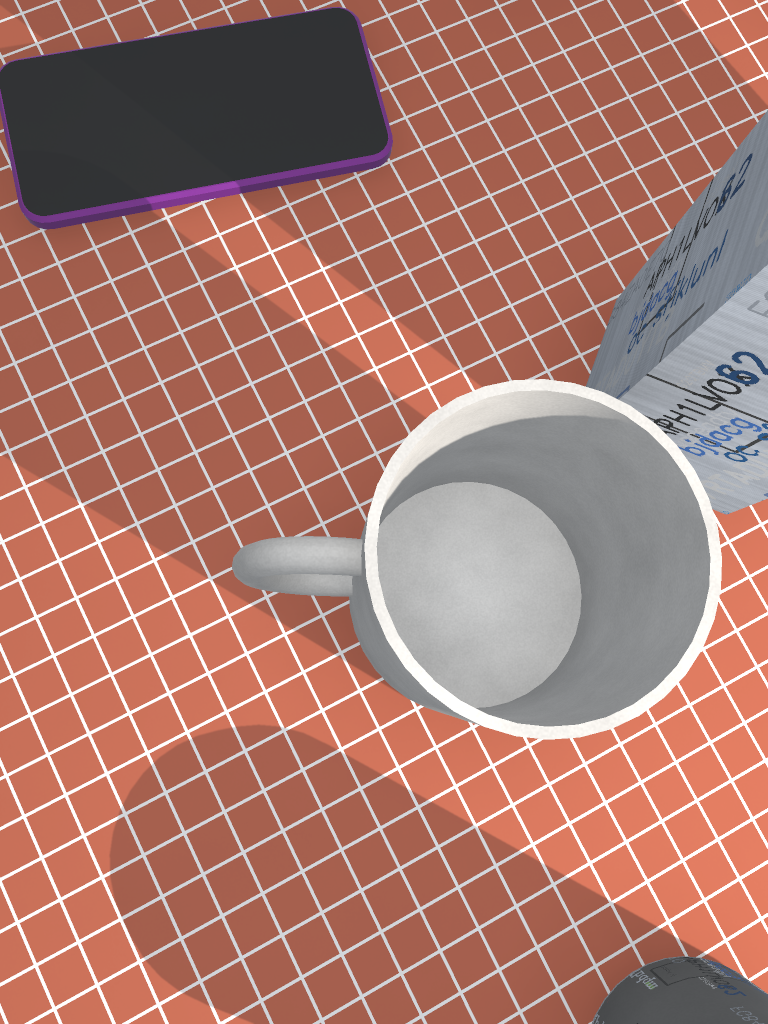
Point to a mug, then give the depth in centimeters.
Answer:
(523, 562), 32.3 centimeters

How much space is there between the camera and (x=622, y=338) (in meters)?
0.305

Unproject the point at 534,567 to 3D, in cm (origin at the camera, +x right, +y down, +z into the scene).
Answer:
(5.6, 2.1, 32.3)

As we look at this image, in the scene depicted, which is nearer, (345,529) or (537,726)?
(537,726)

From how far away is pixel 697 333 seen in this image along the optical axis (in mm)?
219

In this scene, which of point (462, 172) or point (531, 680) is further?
point (462, 172)

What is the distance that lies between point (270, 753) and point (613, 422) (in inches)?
6.64

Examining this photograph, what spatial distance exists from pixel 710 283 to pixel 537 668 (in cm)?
15.2

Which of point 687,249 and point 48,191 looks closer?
point 687,249

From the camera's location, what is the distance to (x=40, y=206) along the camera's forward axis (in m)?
0.330

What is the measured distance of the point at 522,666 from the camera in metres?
0.316

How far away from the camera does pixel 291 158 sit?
34.1 centimetres

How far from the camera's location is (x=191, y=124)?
13.41 inches

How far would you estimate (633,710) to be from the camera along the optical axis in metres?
0.208

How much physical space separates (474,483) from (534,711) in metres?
0.098

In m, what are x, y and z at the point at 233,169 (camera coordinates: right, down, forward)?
(-0.059, -0.134, 0.339)

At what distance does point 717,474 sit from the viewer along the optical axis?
0.301m

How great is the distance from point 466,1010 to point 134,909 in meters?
0.119
